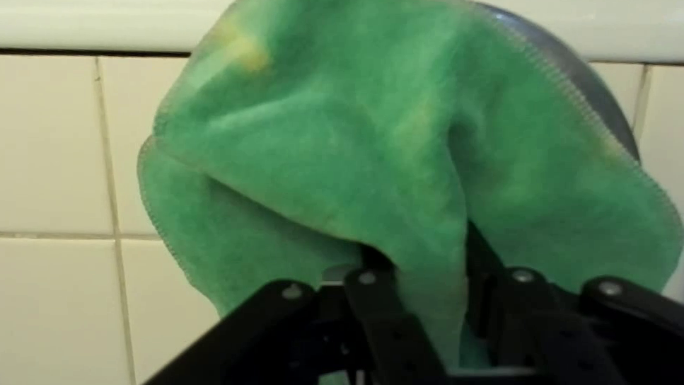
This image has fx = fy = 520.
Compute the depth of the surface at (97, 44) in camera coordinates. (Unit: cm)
21.5 centimetres

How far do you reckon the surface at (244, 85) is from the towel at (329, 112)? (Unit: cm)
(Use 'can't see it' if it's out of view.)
2.4 centimetres

